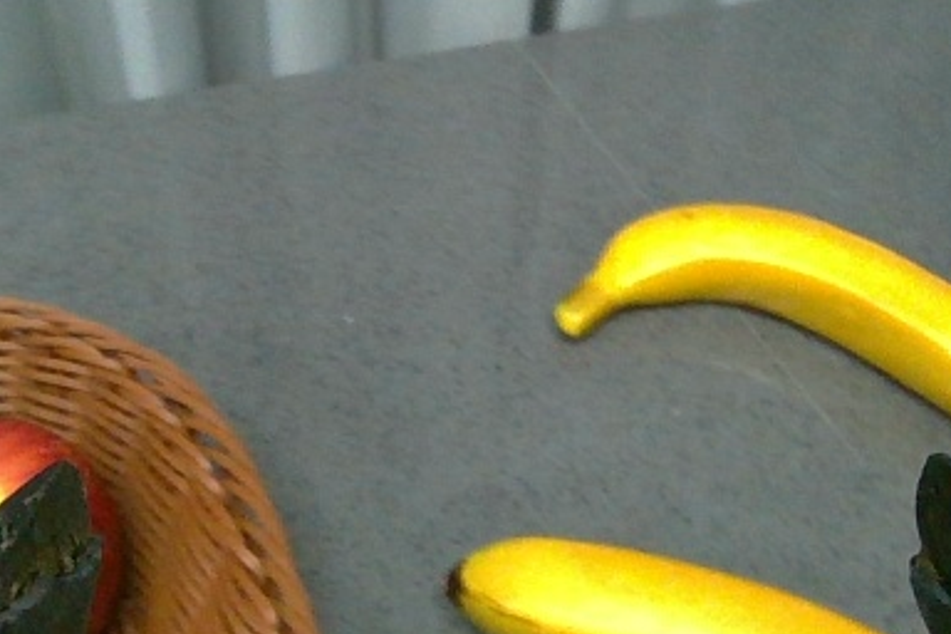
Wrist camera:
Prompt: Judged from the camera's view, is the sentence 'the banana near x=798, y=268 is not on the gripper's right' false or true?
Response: false

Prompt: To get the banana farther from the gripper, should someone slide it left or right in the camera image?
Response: right

